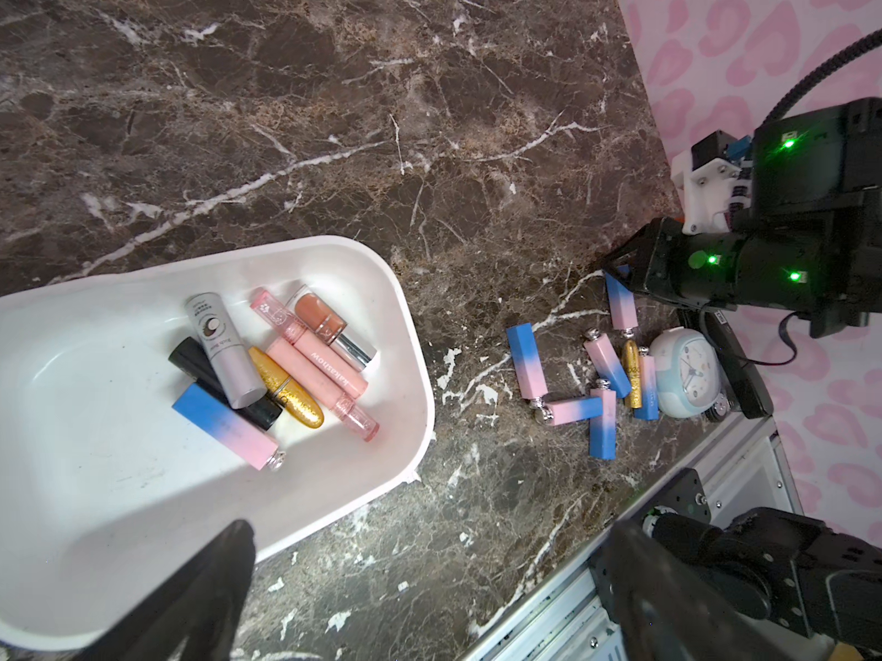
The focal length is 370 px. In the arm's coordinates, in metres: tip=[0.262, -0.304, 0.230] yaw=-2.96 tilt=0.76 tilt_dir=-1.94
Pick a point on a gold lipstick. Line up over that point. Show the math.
Gold lipstick: at (286, 391)
Going straight down, the gripper lands at: (307, 441)
Offset right in the image ≈ -0.019 m
Offset up in the image ≈ 0.036 m
Image right, in the arm's axes = (cos(yaw), sin(yaw)) = (cos(-2.96), sin(-2.96)) = (-0.984, -0.181)
Image up, in the arm's axes = (-sin(yaw), cos(yaw)) = (0.181, -0.984)
Move = offset right * image right + offset up * image up = -0.019 * (-0.984, -0.181) + 0.036 * (0.181, -0.984) = (0.025, -0.032) m
Target = tip + move = (0.262, -0.304) + (0.025, -0.032) = (0.287, -0.336) m
Length of the move = sqrt(0.025^2 + (-0.032)^2) = 0.041 m
Lined up to begin with (within 0.02 m)? 0.041 >= 0.02, so no
